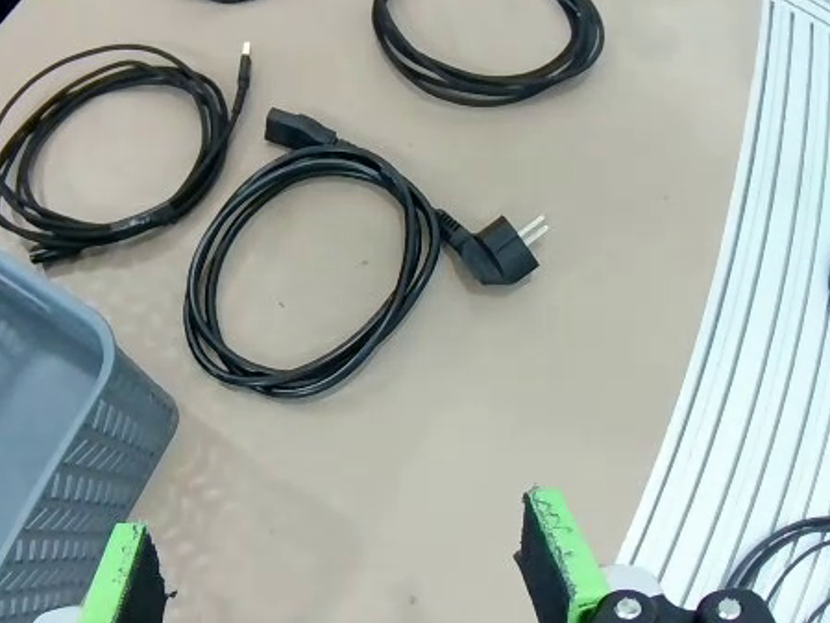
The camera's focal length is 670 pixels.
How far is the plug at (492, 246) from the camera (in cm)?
38.3
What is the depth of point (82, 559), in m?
0.322
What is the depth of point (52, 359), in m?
0.395
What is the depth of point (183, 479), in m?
0.370
